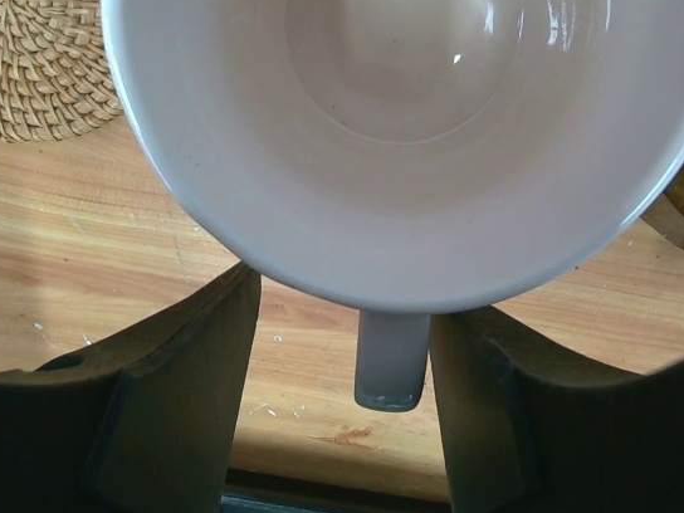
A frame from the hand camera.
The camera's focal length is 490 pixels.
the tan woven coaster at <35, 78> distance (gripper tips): 121 mm
